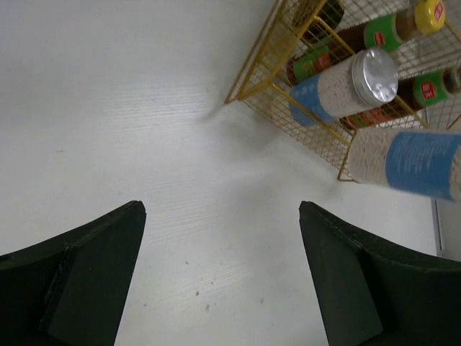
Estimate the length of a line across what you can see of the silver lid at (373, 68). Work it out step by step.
Real size: about 5.4 cm
Edges: (369, 49), (382, 104)
Size in the image = sqrt((382 - 369)^2 + (104 - 49)^2) = 57 px
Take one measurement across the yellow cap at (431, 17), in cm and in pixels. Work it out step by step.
Real size: about 2.7 cm
Edges: (415, 17), (445, 17)
Size in the image = 445 - 415 = 30 px
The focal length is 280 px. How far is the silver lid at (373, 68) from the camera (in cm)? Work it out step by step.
Distance = focal length * real size / size in the image = 280 * 5.4 / 57 = 26.5 cm
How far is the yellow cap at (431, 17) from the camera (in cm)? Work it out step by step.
Distance = focal length * real size / size in the image = 280 * 2.7 / 30 = 25.2 cm
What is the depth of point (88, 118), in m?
0.330
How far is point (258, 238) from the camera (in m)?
0.432
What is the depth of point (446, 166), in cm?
20.7
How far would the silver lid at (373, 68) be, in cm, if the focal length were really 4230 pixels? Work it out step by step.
Distance = focal length * real size / size in the image = 4230 * 5.4 / 57 = 400.7 cm
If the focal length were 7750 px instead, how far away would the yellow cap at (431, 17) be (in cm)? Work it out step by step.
Distance = focal length * real size / size in the image = 7750 * 2.7 / 30 = 697.5 cm
